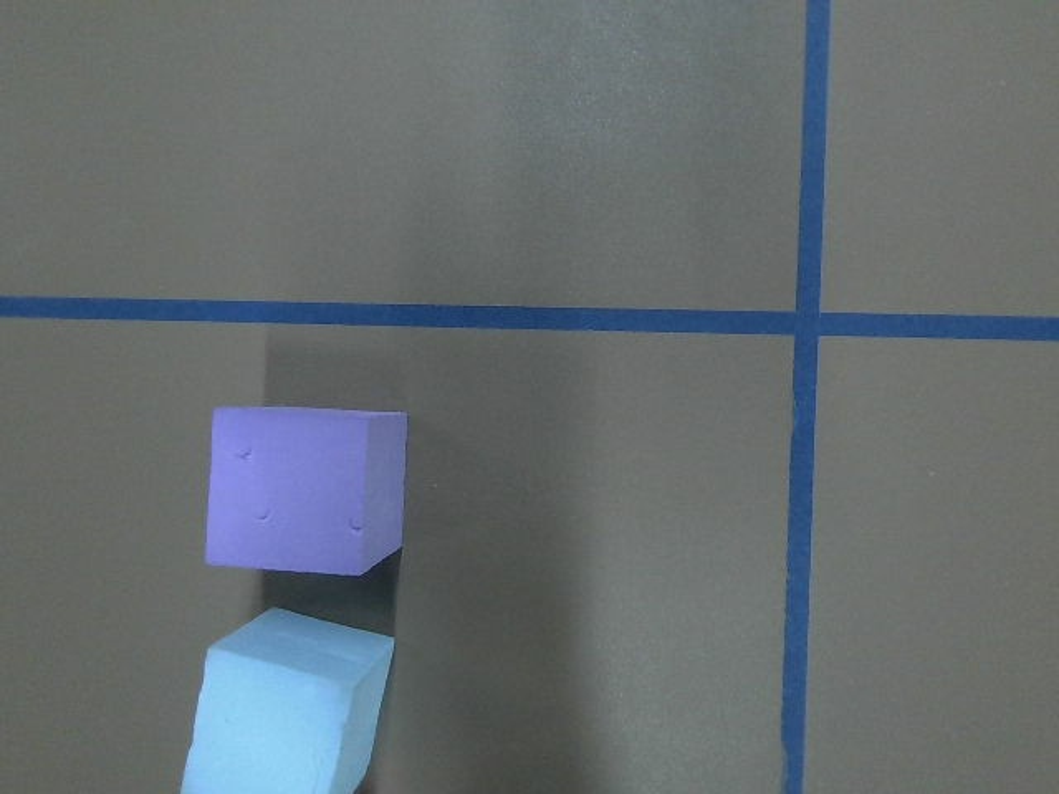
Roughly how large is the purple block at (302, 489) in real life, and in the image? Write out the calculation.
Actual size ~ 7.8 cm
Endpoints: (210, 485), (402, 494)
Size in pixels = sqrt((402 - 210)**2 + (494 - 485)**2) = 192 px
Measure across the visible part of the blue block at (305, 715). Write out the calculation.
Actual size ~ 7.4 cm
Endpoints: (201, 695), (374, 729)
Size in pixels = sqrt((374 - 201)**2 + (729 - 695)**2) = 176 px
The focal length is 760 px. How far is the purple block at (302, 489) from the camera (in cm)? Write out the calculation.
Distance = focal length * actual size / size in pixels = 760 * 7.8 / 192 = 30.9 cm
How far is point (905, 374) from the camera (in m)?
0.32
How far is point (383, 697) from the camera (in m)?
0.34
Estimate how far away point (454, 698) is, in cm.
34.1
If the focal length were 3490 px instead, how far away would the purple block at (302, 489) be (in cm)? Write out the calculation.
Distance = focal length * actual size / size in pixels = 3490 * 7.8 / 192 = 141.8 cm
